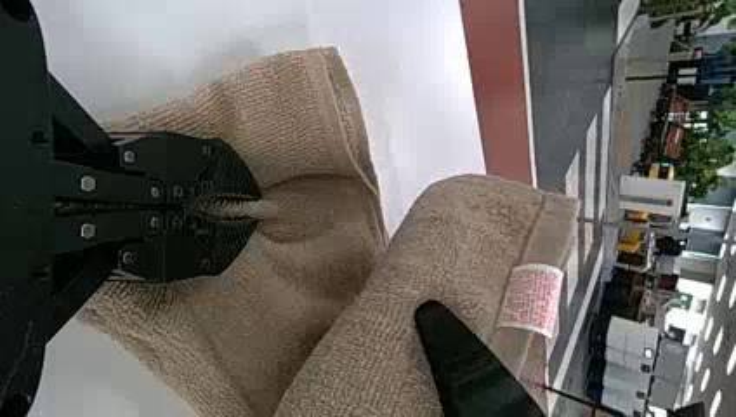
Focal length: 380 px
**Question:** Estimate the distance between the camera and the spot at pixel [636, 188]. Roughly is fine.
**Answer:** The spot at pixel [636, 188] sits about 18 feet away.

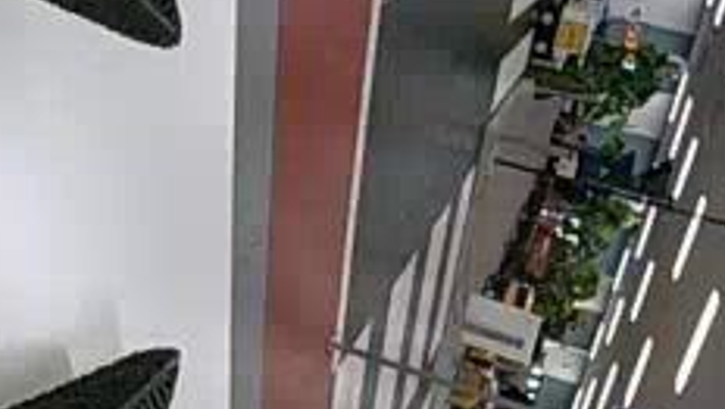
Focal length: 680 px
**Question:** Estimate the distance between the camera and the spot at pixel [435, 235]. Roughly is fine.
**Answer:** The spot at pixel [435, 235] sits about 19 feet away.

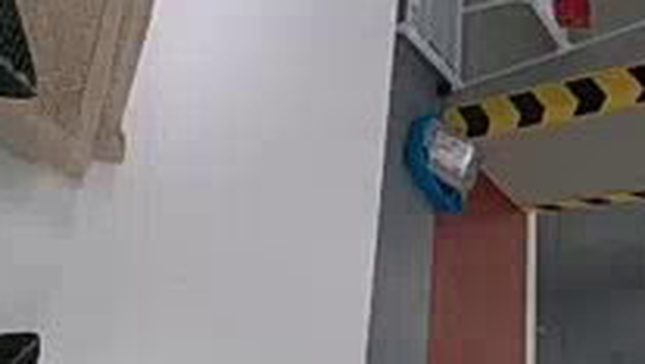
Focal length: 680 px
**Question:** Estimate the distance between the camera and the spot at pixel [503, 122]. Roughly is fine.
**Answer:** The spot at pixel [503, 122] sits about 8 feet away.

